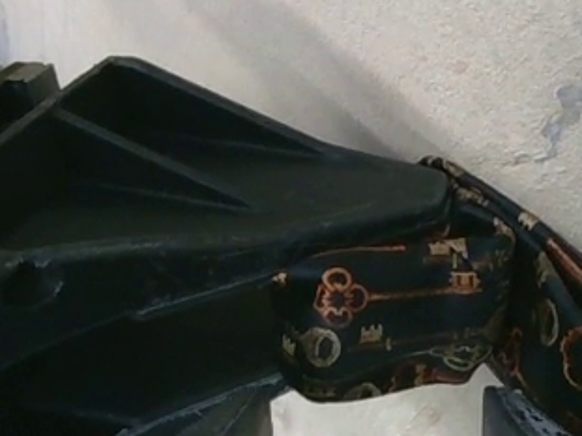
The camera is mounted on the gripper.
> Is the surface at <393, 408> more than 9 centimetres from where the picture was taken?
yes
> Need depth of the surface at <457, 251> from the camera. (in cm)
15.1 centimetres
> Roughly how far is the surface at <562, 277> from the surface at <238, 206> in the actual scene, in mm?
62 millimetres
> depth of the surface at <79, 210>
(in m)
0.162 metres
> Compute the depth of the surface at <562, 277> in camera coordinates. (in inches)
5.7 inches
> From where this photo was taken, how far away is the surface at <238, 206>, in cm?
15.6 centimetres
